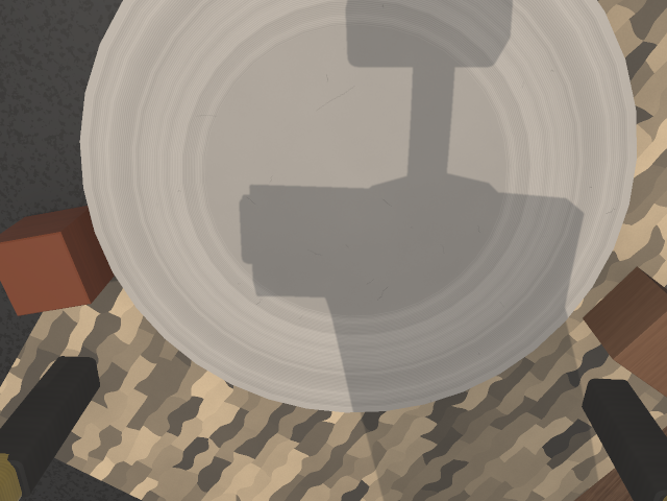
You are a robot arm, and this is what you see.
[request] What's the camera depth reading for the surface at 572,140 in m?
[reply] It's roughly 0.260 meters from the lens.
[request] What's the camera depth reading for the plate seen at 357,185 in m?
[reply] It's roughly 0.280 meters from the lens.
[request] What's the camera depth reading for the cube seen at 52,262 in m?
[reply] It's roughly 0.262 meters from the lens.
[request] What's the camera depth reading for the surface at 337,372 in m?
[reply] It's roughly 0.315 meters from the lens.
[request] What's the camera depth reading for the surface at 277,216 in m?
[reply] It's roughly 0.288 meters from the lens.
[request] What's the camera depth reading for the surface at 275,296 in m?
[reply] It's roughly 0.307 meters from the lens.
[request] Which of these is closer to the viewer: the surface at 516,262 or the surface at 319,36?
[reply] The surface at 319,36 is in front.
